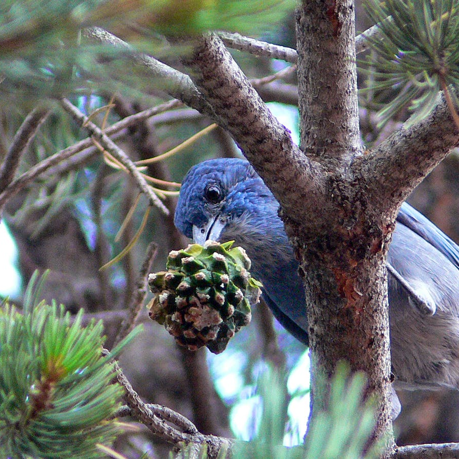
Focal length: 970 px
The real-world width of the green pine cone located at (204, 294) is close to 5.1 cm.
